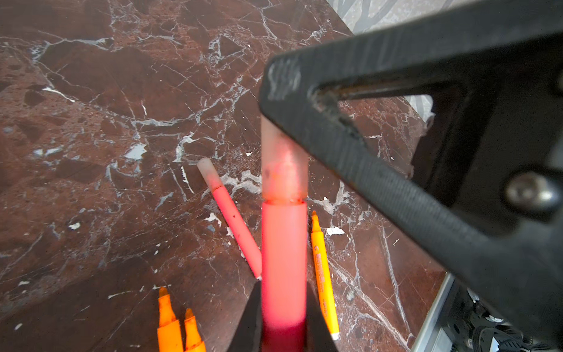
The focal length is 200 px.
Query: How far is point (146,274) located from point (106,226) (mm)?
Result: Approx. 52mm
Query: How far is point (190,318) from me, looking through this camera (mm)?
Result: Approx. 168mm
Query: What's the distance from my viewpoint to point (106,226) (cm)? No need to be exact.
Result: Approx. 18cm
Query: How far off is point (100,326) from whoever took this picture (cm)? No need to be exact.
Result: Approx. 15cm
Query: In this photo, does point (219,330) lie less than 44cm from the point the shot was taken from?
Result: Yes
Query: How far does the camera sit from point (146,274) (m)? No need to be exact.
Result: Approx. 0.18m
